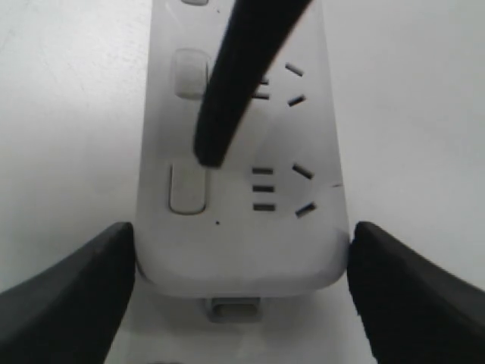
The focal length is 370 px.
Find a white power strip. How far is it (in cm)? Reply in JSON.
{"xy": [255, 227], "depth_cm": 11.2}
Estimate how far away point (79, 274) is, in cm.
8.3
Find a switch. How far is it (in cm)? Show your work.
Location: (189, 176)
Opposite edges: (187, 214), (188, 161)
Span in the image = √((188 − 187)² + (214 − 161)²) = 53 px
Actual span ≈ 1.7 cm
Distance from the camera = focal length × actual span ÷ span in the image = 370 × 1.7 ÷ 53 = 11.9 cm
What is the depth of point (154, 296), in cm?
13.1
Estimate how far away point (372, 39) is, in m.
0.195
